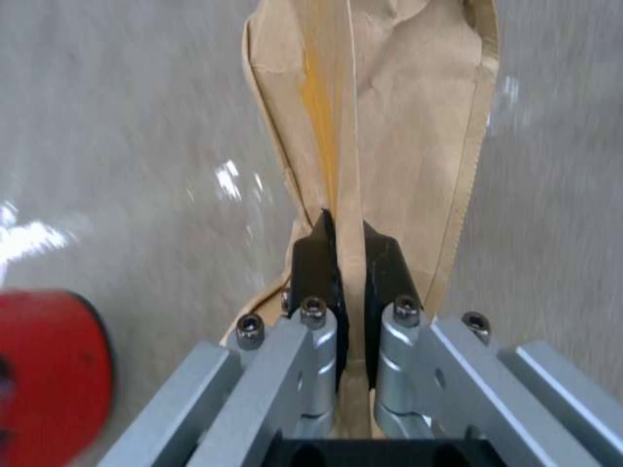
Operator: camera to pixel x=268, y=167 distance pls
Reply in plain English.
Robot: Looks like 45.2 centimeters.
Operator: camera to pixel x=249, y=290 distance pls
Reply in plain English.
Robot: Looks like 41.9 centimeters.
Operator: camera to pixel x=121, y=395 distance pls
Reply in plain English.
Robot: Looks like 45.0 centimeters.
